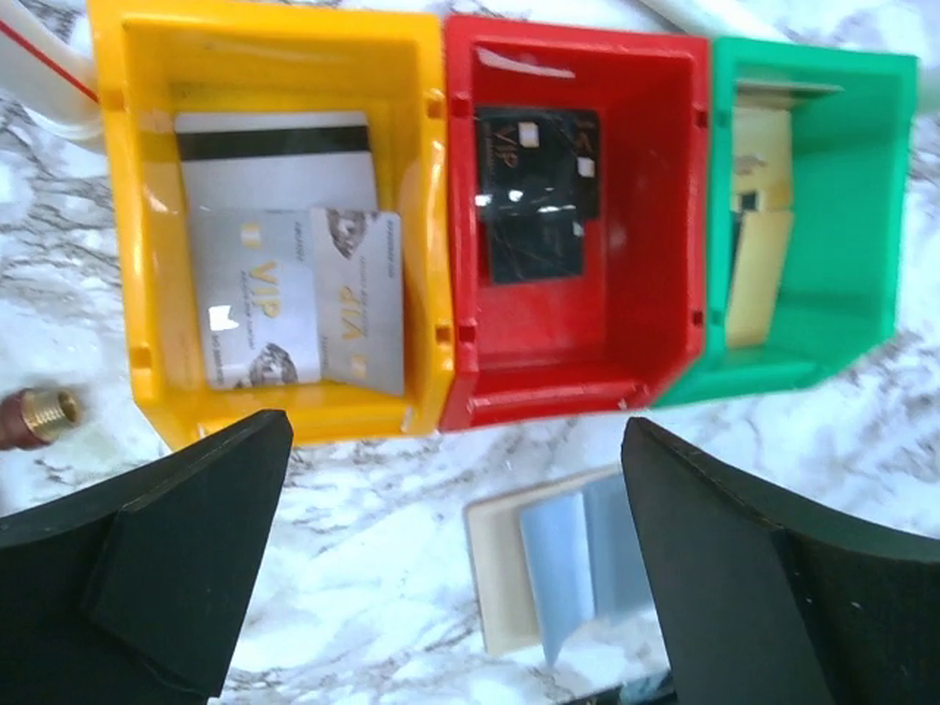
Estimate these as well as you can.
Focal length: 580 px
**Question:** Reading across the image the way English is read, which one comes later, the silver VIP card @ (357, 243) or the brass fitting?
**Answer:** the silver VIP card

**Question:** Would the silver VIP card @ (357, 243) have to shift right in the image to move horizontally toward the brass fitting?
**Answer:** no

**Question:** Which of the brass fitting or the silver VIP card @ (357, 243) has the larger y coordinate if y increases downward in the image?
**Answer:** the brass fitting

